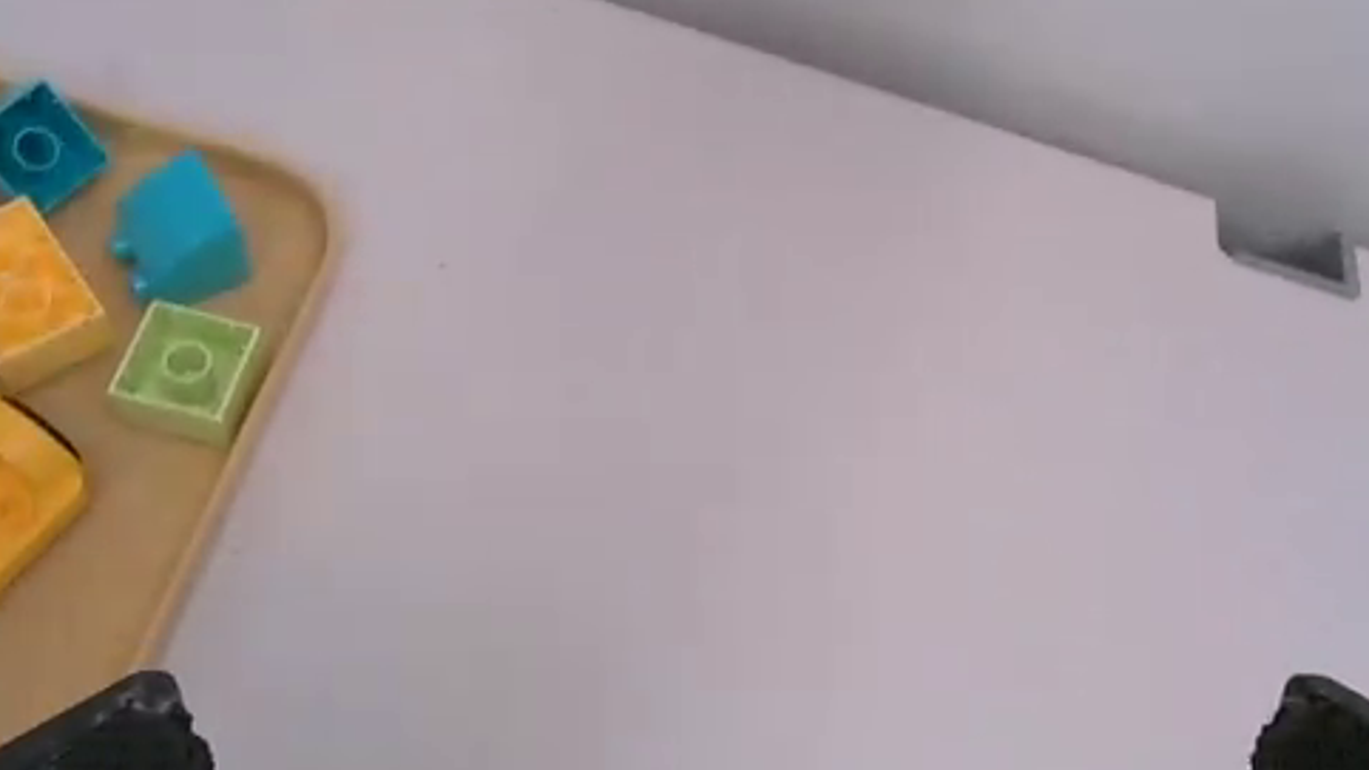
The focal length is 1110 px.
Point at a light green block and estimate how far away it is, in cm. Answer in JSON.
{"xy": [188, 370], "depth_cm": 32.4}
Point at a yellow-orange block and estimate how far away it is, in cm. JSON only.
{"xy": [18, 294], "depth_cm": 31.6}
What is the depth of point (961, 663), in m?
0.351
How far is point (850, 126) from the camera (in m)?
0.450
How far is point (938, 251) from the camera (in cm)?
42.9
